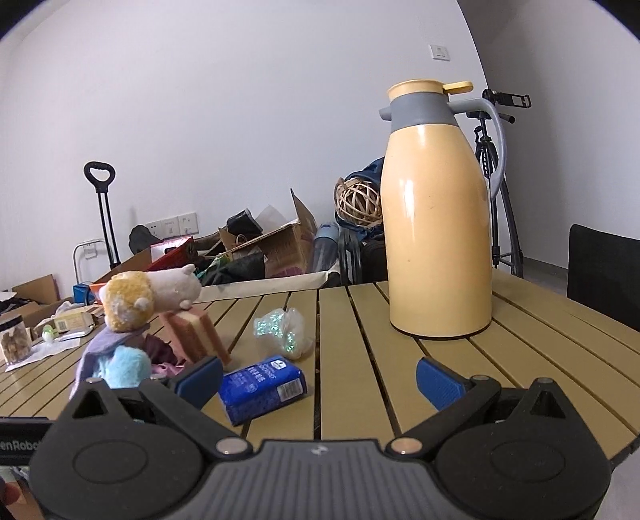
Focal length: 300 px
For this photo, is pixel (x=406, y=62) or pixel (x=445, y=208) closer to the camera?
pixel (x=445, y=208)
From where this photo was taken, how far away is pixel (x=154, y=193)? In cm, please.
111.4 centimetres
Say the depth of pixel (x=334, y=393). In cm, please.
26.0 centimetres
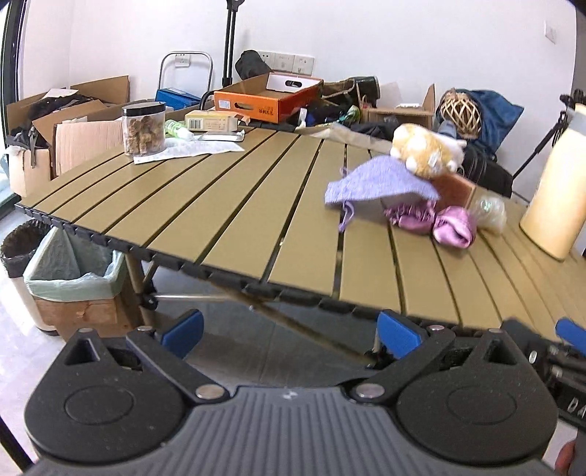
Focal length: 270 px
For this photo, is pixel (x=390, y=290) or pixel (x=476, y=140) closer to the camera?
pixel (x=390, y=290)
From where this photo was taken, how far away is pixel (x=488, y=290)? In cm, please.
24.9 centimetres
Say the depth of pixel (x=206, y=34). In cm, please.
96.0 centimetres
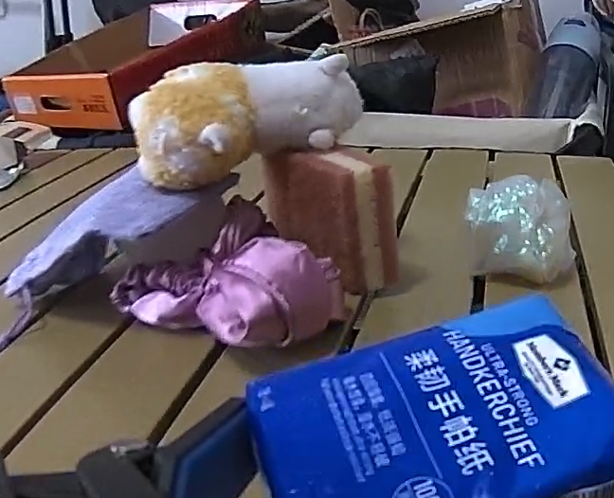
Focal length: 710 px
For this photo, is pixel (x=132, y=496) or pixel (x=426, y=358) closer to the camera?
pixel (x=132, y=496)
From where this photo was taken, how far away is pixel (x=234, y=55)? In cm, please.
97.8 centimetres
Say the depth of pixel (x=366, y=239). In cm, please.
37.0 centimetres
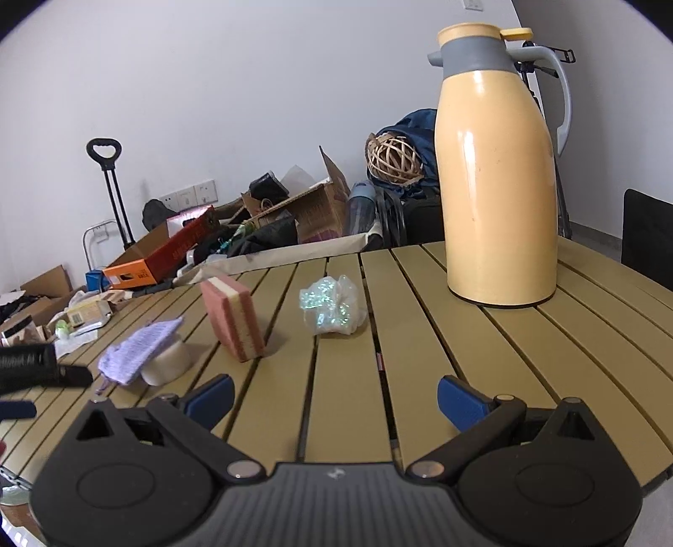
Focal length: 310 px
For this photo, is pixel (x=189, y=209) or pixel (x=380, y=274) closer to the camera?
pixel (x=380, y=274)
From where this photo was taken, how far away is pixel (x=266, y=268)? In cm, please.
62.1 centimetres
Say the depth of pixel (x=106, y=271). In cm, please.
70.5 centimetres
